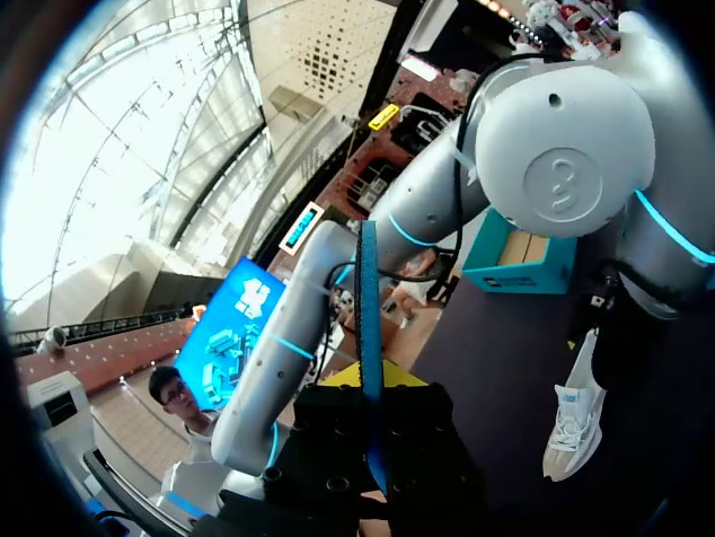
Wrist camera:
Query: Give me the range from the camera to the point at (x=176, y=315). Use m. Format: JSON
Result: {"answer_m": 4.71}
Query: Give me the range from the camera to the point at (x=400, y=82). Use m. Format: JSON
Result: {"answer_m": 5.06}
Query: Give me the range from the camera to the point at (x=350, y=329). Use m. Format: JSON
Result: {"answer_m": 3.11}
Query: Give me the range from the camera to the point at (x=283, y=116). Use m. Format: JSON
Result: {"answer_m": 5.31}
